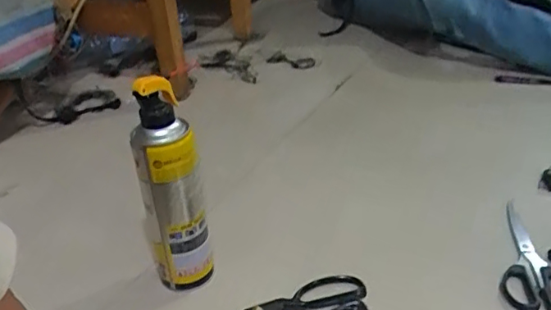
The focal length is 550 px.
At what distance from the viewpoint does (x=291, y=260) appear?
1.287 meters

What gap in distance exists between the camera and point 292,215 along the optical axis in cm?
126.4

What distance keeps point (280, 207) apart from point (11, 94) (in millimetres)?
590

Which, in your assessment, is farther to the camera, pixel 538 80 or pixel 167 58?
pixel 538 80

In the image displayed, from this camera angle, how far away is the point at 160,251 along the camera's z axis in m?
0.617

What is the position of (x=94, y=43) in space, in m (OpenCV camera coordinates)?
(-0.418, -0.259, 1.277)

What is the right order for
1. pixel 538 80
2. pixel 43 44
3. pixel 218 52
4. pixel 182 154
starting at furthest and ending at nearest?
pixel 218 52 → pixel 538 80 → pixel 43 44 → pixel 182 154

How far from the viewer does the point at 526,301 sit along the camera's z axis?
0.599m

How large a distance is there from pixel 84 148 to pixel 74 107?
11.1cm

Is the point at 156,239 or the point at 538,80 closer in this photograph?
the point at 156,239

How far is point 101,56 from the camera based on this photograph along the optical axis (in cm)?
127.6

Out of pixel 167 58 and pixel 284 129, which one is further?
pixel 284 129

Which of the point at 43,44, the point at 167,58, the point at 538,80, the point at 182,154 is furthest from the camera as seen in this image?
the point at 538,80

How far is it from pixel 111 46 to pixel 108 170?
43.7cm

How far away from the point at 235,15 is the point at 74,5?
0.408 meters

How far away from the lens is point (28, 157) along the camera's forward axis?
1001mm

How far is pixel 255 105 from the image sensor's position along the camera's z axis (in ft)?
3.979

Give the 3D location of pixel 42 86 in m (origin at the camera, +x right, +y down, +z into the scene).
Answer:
(-0.493, -0.145, 1.169)

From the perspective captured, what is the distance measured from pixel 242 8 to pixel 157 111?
829mm

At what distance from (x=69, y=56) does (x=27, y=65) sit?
5.59 inches

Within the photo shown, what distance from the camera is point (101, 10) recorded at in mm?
1100

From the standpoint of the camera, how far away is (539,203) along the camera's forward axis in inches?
31.70

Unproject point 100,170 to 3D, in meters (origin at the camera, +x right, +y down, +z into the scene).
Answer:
(-0.319, 0.028, 1.007)
